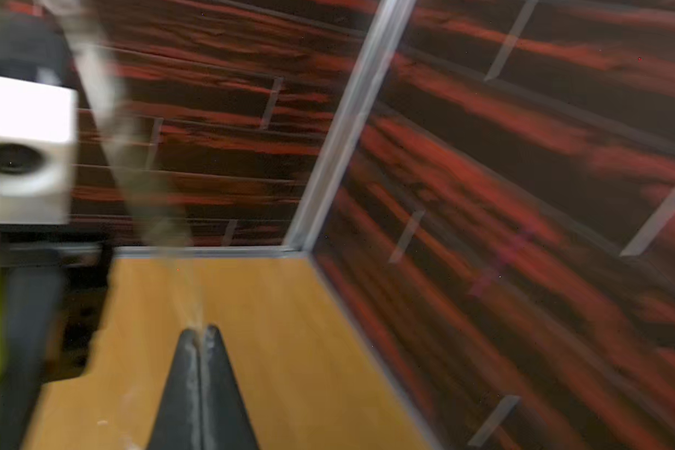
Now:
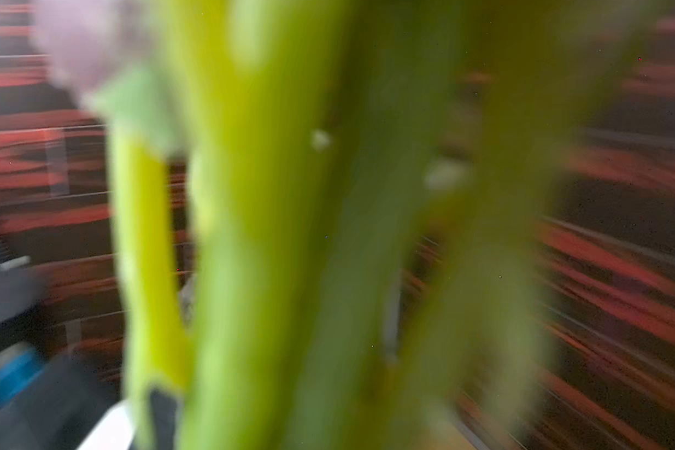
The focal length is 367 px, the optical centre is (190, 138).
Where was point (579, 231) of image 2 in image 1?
[501, 185]
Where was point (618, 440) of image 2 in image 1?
[461, 341]
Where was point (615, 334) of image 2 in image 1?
[493, 268]
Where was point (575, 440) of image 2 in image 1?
[429, 337]
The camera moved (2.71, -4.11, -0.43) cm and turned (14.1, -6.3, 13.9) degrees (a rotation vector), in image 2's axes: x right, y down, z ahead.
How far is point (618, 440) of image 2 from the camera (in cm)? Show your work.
Same point in image 1: (461, 341)
Lens distortion: small, but non-square pixels can throw off triangulation
Estimated depth ~ 43.3 cm
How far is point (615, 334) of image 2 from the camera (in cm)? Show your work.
Same point in image 1: (493, 268)
Lens distortion: small, but non-square pixels can throw off triangulation
Estimated depth ~ 42.8 cm
